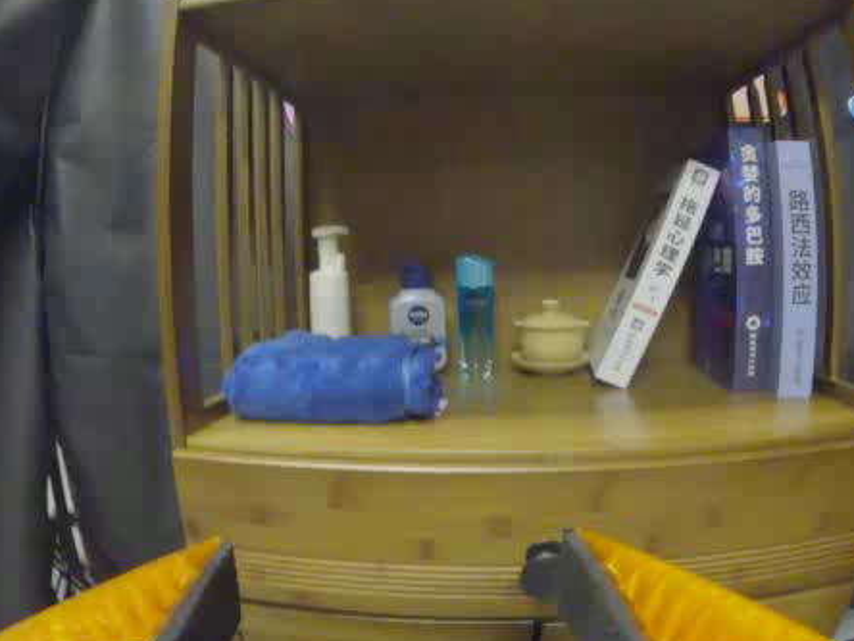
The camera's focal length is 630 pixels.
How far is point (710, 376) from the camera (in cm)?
60.1
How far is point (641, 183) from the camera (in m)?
0.725
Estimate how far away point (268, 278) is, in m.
0.647
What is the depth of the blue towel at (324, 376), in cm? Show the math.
Actual span ≈ 16.9 cm
Opposite edges: (227, 376), (439, 376)
Span in the image = 439 − 227 = 212 px
Distance = focal length × actual span / span in the image = 630 × 16.9 / 212 = 50.2 cm
